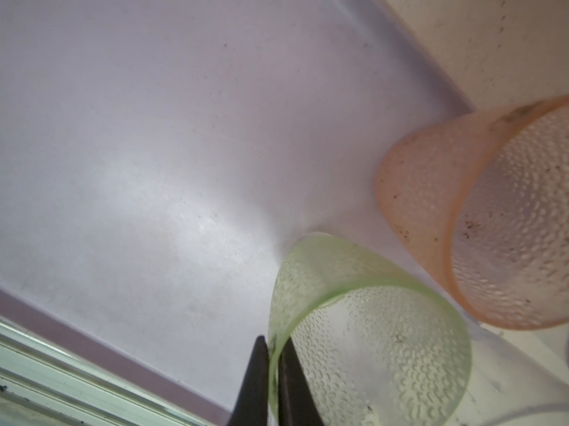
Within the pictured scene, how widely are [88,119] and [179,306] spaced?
0.404 feet

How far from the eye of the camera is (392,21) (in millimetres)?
129

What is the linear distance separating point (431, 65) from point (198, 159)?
14.1cm

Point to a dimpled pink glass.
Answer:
[496, 221]

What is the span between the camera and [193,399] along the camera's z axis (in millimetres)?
190

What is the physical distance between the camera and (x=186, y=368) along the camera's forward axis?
7.25 inches

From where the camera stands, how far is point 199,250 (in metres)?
0.156

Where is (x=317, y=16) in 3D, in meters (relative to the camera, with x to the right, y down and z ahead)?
(0.017, -0.095, 0.125)

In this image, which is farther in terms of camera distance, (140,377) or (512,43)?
(140,377)

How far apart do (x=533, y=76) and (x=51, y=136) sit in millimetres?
277

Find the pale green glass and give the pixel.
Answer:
(366, 332)

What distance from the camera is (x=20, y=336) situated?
0.167m

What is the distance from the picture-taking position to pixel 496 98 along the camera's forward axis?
146mm

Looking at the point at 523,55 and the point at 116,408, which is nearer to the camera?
the point at 523,55

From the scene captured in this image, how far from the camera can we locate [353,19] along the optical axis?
0.415 feet

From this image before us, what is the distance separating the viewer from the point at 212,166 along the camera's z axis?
0.141m

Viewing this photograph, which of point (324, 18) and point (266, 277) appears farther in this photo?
point (266, 277)

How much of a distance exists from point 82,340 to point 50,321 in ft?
0.079

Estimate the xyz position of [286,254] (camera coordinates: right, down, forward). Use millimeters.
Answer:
(1, 26, 162)

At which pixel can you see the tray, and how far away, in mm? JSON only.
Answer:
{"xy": [128, 147], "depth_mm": 134}
